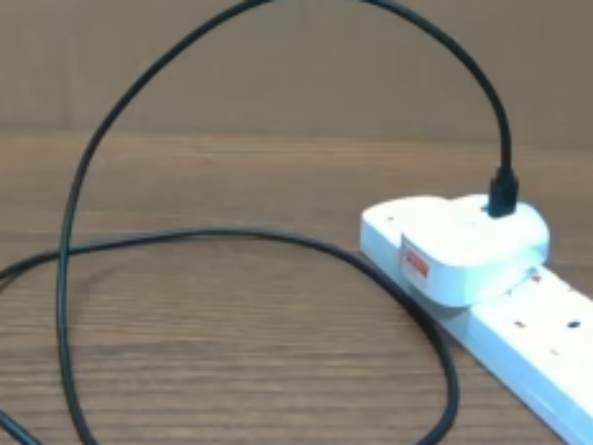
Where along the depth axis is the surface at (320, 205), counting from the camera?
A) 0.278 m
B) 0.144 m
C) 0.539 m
C
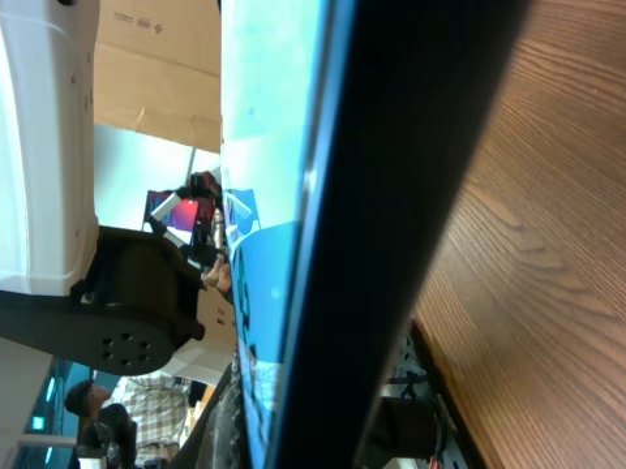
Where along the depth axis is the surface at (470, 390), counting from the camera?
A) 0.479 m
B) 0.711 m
A
